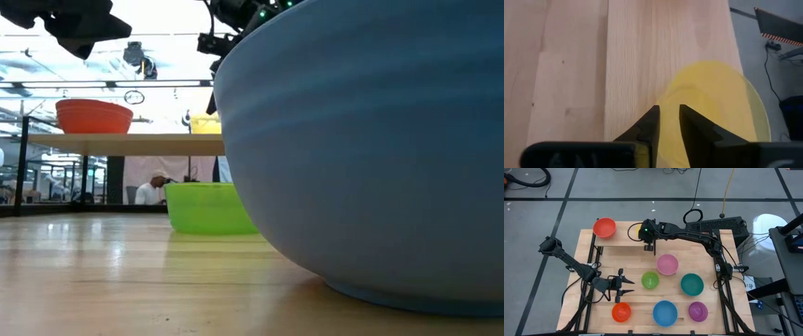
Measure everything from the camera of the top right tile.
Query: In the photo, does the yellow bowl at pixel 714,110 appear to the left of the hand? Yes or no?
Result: no
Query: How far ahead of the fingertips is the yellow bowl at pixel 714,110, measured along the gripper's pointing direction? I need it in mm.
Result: Only counting the approach direction, the yellow bowl at pixel 714,110 is forward of the fingertip plane by 53 millimeters.
